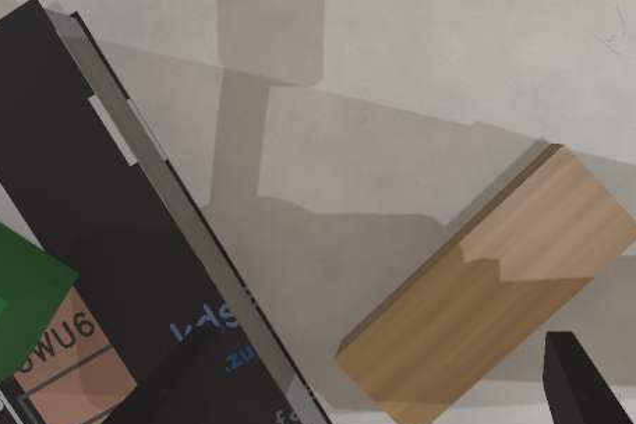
Operator: how far in front of the tool tip is the book @ (130, 301), along the approach
A rough figure will do.
Robot: 0.05 m
Operator: From the wrist camera, does the book @ (130, 301) show up left or right of the gripper?
Robot: Left
Operator: can u tell if the block @ (487, 289) is left or right of gripper
Robot: Right
